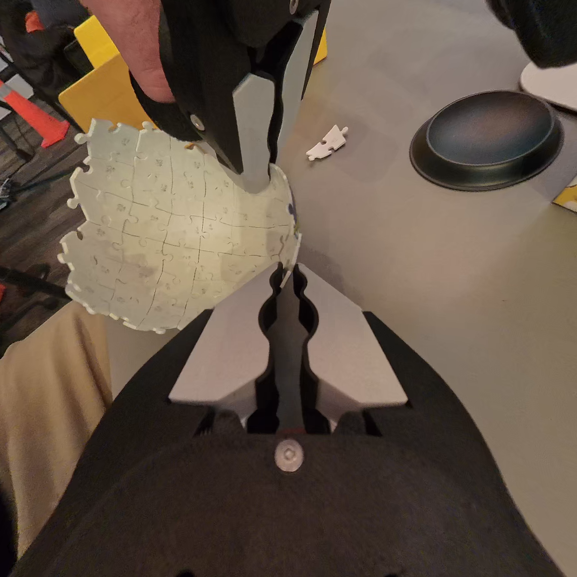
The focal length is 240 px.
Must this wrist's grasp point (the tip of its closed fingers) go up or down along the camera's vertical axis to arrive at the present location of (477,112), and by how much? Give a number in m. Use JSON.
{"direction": "up", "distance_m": 0.113}

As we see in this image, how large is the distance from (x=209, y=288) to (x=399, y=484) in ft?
0.58

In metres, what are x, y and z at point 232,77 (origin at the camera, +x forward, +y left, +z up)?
(0.081, 0.019, 0.071)

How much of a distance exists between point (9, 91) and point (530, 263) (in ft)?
12.48

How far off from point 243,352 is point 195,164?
0.15 m

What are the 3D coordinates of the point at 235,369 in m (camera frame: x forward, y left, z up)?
(0.072, 0.016, -0.024)

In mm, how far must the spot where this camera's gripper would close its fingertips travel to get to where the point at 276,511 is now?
123

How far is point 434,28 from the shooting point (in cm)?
24.5

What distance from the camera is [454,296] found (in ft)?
0.48

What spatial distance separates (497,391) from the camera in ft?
0.41

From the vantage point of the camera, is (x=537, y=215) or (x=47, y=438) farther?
(x=47, y=438)

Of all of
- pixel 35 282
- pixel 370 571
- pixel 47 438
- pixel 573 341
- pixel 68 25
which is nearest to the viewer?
pixel 370 571

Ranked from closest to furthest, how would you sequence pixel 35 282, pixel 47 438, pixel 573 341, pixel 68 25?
pixel 573 341
pixel 47 438
pixel 35 282
pixel 68 25

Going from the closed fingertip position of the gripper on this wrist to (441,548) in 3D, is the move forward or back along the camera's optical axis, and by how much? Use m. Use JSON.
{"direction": "back", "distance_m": 0.114}

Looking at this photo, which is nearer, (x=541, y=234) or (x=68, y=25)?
(x=541, y=234)

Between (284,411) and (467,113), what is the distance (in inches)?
9.79

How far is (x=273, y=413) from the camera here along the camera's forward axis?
0.510ft

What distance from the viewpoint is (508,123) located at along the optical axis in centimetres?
16.4

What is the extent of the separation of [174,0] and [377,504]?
117 millimetres

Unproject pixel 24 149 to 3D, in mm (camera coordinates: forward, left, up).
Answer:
(2711, 2957, 1560)

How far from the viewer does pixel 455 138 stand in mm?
174

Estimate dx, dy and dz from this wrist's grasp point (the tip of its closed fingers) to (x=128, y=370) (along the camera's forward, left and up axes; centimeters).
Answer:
(5.4, 13.7, -8.5)

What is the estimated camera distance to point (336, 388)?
6.7 centimetres

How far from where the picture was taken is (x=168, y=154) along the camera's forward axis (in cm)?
16.5

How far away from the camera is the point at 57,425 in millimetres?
215

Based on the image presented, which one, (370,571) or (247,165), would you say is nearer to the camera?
(370,571)

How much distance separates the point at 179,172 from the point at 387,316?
176 millimetres
